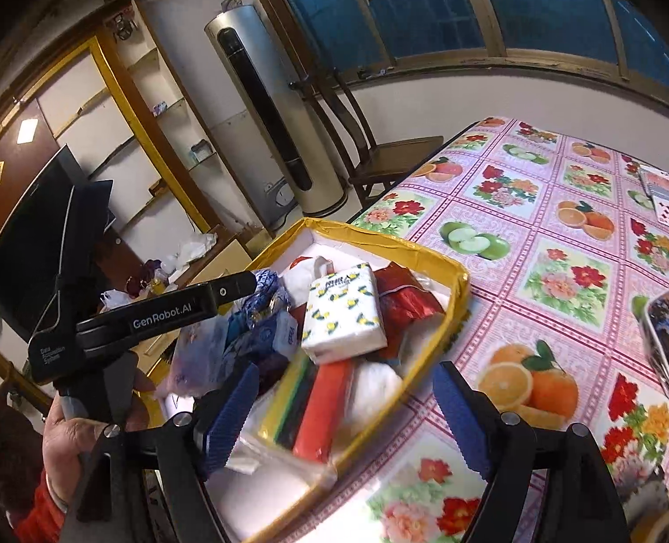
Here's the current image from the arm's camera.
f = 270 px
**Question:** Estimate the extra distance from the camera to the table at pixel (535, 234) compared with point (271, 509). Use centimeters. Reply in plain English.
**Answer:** Along the optical axis, the table at pixel (535, 234) is offset behind point (271, 509) by 10.0 centimeters.

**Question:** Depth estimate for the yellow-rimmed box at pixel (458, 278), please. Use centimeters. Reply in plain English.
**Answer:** The camera's distance to the yellow-rimmed box at pixel (458, 278) comes out to 20.3 centimeters.

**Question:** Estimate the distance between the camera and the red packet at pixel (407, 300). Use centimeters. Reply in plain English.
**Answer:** The red packet at pixel (407, 300) lies at roughly 20.4 centimeters from the camera.

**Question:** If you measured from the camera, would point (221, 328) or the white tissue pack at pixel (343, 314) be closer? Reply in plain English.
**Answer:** Comparing how far point (221, 328) and the white tissue pack at pixel (343, 314) are from the camera, the nearer is the white tissue pack at pixel (343, 314).

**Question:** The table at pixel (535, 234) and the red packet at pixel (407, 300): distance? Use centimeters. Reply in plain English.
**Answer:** As the crow flies, the table at pixel (535, 234) to the red packet at pixel (407, 300) is 19.5 centimeters.

